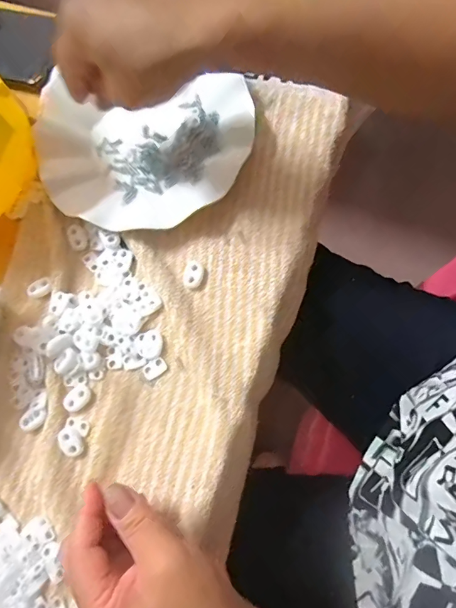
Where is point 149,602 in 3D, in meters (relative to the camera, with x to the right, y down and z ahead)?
(-0.041, 0.155, 0.215)

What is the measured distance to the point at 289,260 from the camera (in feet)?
1.105

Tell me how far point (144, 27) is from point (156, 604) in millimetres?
307

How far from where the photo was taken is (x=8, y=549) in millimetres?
302

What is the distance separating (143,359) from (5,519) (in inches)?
6.14

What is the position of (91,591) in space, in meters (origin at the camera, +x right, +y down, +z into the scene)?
(-0.073, 0.154, 0.222)

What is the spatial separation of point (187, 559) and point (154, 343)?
152mm

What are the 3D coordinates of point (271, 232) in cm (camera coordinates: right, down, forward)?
(3.6, -5.9, 34.4)

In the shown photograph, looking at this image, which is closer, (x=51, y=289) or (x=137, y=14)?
(x=137, y=14)

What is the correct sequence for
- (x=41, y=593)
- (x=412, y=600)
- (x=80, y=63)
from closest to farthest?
(x=412, y=600), (x=80, y=63), (x=41, y=593)

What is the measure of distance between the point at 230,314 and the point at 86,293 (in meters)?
0.121

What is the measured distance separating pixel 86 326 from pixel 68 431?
0.265ft

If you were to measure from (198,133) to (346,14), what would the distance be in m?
0.169

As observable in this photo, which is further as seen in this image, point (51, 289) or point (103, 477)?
point (51, 289)

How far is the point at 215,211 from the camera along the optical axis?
349 mm

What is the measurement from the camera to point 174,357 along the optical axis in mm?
326

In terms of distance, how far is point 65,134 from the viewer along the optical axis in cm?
37.3

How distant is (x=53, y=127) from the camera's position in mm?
372

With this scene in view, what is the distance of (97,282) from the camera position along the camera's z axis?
34.5 centimetres

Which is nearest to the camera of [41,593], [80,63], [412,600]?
[412,600]

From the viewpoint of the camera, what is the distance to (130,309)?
0.331 meters

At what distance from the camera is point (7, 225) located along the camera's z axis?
37.0 centimetres
